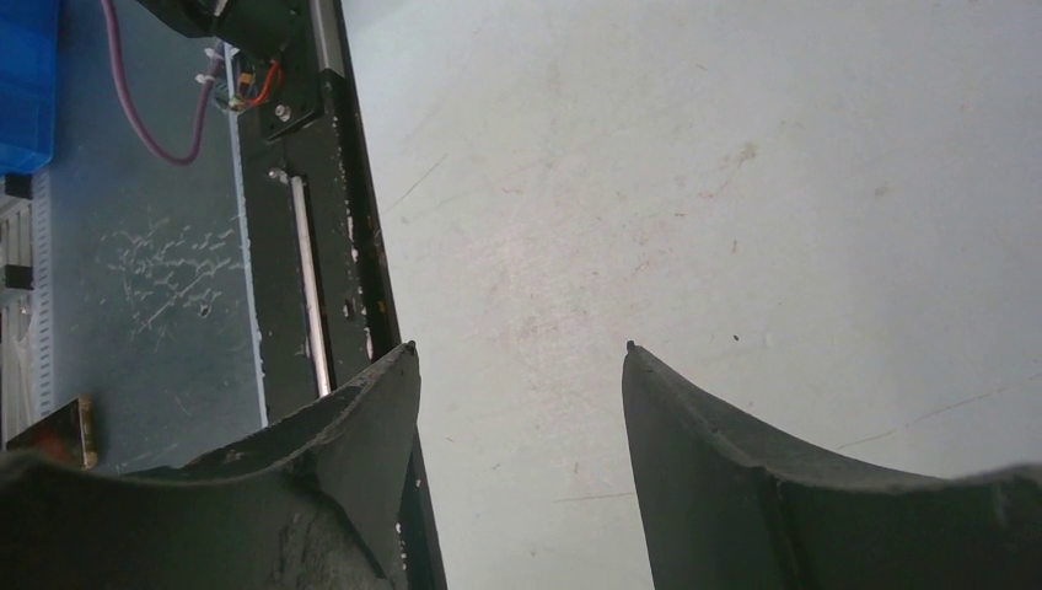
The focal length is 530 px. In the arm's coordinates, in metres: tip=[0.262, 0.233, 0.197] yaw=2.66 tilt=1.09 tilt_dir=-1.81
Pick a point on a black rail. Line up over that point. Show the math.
Black rail: at (313, 181)
Spot straight below the gripper: (652, 363)
Gap right in the image ≈ -0.284 m
Gap up in the image ≈ 0.160 m
Image right, in the arm's axes = (cos(yaw), sin(yaw)) = (cos(2.66), sin(2.66)) = (-0.886, 0.463)
Image up, in the arm's axes = (-sin(yaw), cos(yaw)) = (-0.463, -0.886)
Move = gap right × image right + gap up × image up = -0.284 × (-0.886, 0.463) + 0.160 × (-0.463, -0.886) = (0.178, -0.273) m
New position = tip + move = (0.262, 0.233) + (0.178, -0.273) = (0.440, -0.040) m
Distance to move = √(0.178² + (-0.273)²) = 0.326 m
Lined up to begin with (within 0.02 m)? 0.326 ≥ 0.02, so no
